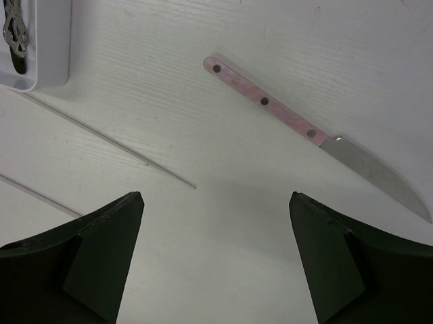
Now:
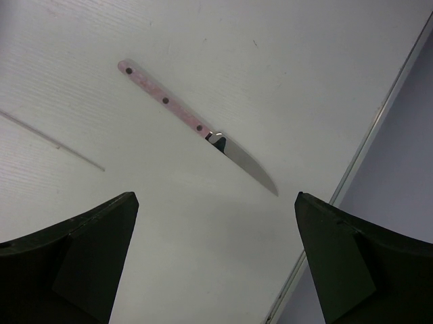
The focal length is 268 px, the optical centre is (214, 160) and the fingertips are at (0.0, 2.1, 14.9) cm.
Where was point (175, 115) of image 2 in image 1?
[278, 118]
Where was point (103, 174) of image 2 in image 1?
[195, 191]
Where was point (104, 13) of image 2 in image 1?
[184, 0]
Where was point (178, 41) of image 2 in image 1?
[278, 18]
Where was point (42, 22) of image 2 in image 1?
[121, 27]
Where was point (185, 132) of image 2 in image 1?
[291, 139]
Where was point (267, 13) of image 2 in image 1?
out of view
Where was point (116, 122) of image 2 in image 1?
[205, 132]
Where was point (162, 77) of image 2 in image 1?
[259, 70]
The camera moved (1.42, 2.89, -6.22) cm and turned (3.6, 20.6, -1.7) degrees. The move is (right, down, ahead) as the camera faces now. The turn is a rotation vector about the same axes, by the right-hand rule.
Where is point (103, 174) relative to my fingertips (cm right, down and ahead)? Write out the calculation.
Match in image 1: (195, 191)
Lens distortion: small
Corrected for the turn = (195, 191) rotated by (-3.6, -20.6, 1.7) degrees = (89, 210)
Shift in y = 210 - 174 = 36 px
Pixels from centre = 210 - 160 = 50 px
Depth = (focal length × move down - pixels from centre × move ahead) / shift = (268 × 2.89 - 50 × (-6.22)) / 36 = (774.52 - (-311)) / 36 = 1085.52 / 36 = 30.2 cm
Right of the camera = (x - centre x) × depth / focal length = (103 - 214) × 30.2 / 268 = -12.5 cm
Down from the camera = (y - centre y) × depth / focal length = (174 - 160) × 30.2 / 268 = 1.6 cm
From the fingertips = (right, down, depth) - fingertips = (-12.5, 1.6, 30.2) - (0.0, 2.1, 14.9) = (-12.5, -0.5, 15.3) cm
Between the fingers? no
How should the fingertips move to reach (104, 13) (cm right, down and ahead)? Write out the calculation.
Match in image 1: (184, 0)
Lens distortion: too large to triangulate
Estimated depth ≈ 25.2 cm
Right of the camera ≈ -10.5 cm
Down from the camera ≈ -14.2 cm
From the fingertips = (right, down, depth) - fingertips = (-10.5, -14.2, 25.2) - (0.0, 2.1, 14.9) = (-10.5, -16.3, 10.3) cm
Between the fingers? no
